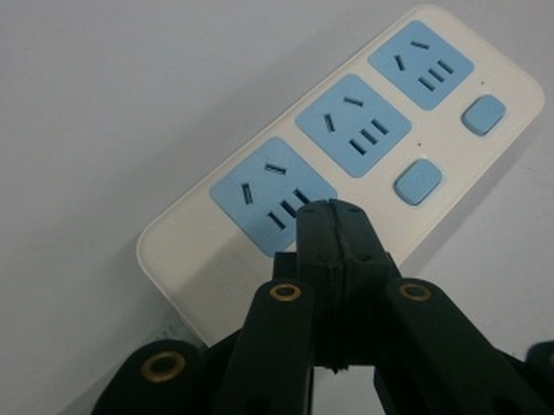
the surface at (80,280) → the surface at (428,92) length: 164 millimetres
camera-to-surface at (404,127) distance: 146 millimetres
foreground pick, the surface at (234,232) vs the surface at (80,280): the surface at (234,232)
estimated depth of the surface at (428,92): 151 millimetres
